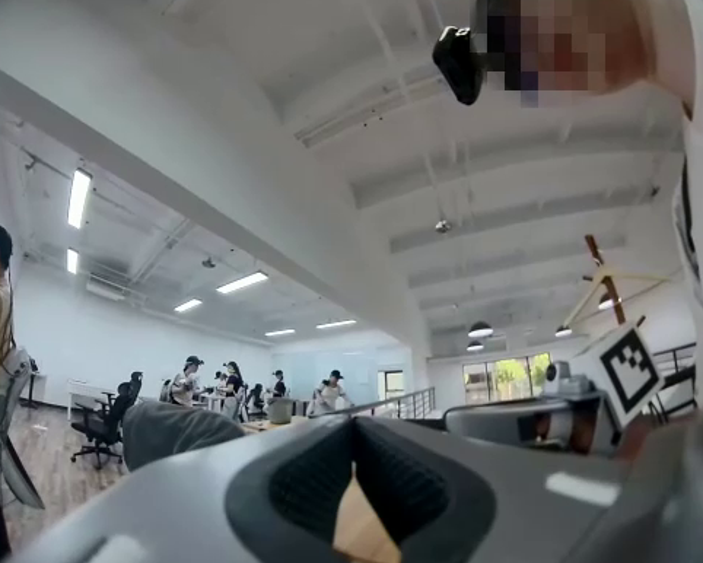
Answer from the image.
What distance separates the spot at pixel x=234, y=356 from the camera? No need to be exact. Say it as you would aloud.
six hundred twenty-two centimetres

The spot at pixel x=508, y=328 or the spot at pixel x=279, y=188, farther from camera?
the spot at pixel x=508, y=328

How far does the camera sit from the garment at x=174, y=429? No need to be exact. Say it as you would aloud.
forty-one centimetres

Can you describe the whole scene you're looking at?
I'm looking past dark, ridged gripper jaws into a bright, white-walled room with a high ceiling and strip lights. Several people, some in dark caps, are gathered around tables in the background, with black office chairs to the left. On the right there is a black-and-white square marker, and part of a person whose face is pixelated shows at the top.

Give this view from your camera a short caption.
Gripper view of a busy, white-walled workspace

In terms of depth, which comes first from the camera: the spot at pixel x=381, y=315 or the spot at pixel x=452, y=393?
the spot at pixel x=381, y=315

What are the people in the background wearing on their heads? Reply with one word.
Caps

